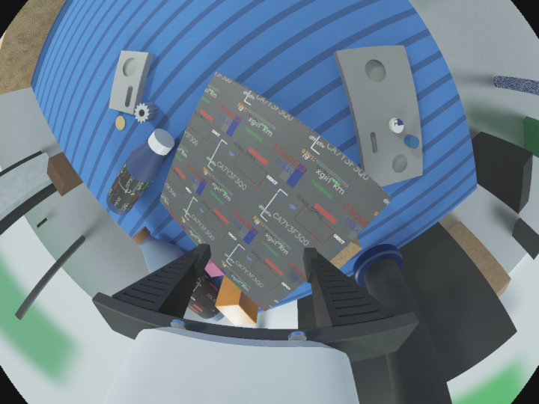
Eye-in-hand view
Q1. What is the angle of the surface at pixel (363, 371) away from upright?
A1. About 0°

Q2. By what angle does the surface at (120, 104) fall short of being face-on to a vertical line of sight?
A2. About 0°

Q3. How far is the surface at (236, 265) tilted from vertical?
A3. About 65°

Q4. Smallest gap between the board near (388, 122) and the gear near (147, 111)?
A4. About 21 cm

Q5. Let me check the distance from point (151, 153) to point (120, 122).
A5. About 10 cm

